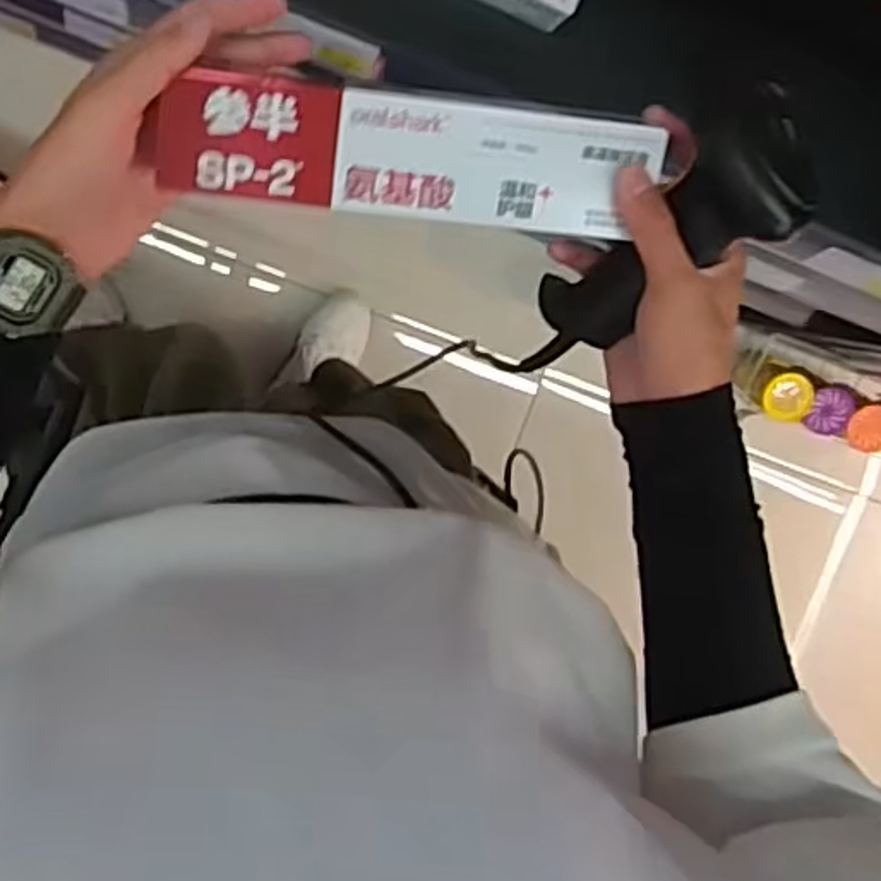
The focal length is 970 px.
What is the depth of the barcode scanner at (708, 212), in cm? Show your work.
Edges: (548, 324), (803, 138)
True size ≈ 15.2 cm
Apparent size = √((803 − 548)² + (324 − 138)²) = 316 px
Distance from the camera = focal length × true size ÷ apparent size = 970 × 15.2 ÷ 316 = 46.7 cm
